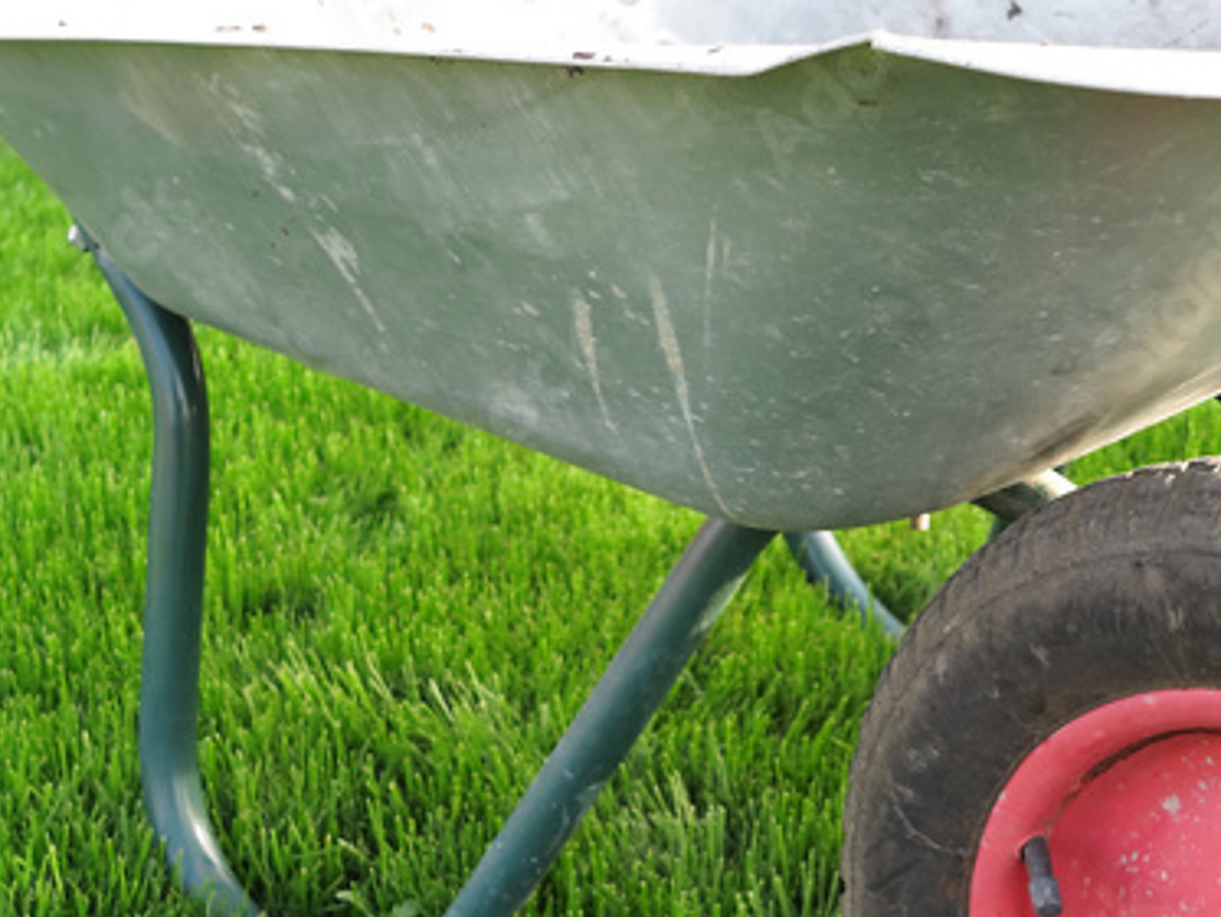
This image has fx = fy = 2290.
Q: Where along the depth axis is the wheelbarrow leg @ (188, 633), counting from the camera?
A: Approx. 1.076m
